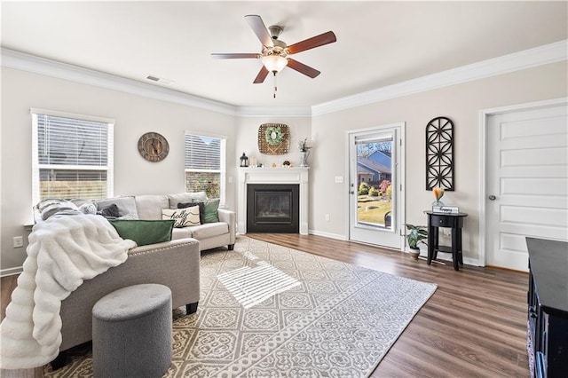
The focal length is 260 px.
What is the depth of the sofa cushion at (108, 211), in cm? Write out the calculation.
Endpoints: (97, 211), (119, 211)
Physical size ≈ 28.7 cm
Apparent size = 119 - 97 = 22 px
Distance = focal length · physical size / apparent size = 260 · 28.7 / 22 = 339.2 cm
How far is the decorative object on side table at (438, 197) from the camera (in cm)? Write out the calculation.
Endpoints: (438, 187), (438, 206)
Physical size ≈ 27.2 cm
Apparent size = 206 - 187 = 19 px
Distance = focal length · physical size / apparent size = 260 · 27.2 / 19 = 372.2 cm
